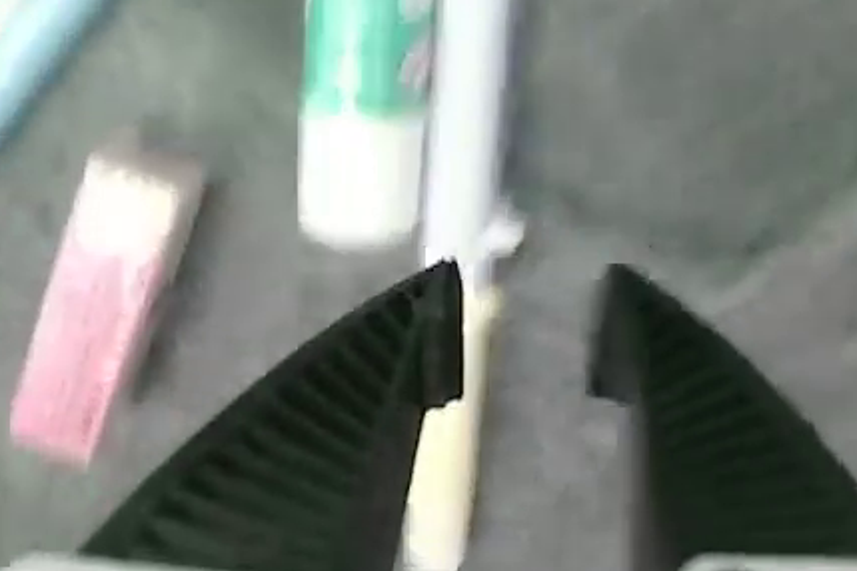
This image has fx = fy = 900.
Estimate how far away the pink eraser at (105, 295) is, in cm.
16.4
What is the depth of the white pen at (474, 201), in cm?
16.9
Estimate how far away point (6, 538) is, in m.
0.189
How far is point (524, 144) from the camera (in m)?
0.161
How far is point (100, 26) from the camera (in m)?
0.154
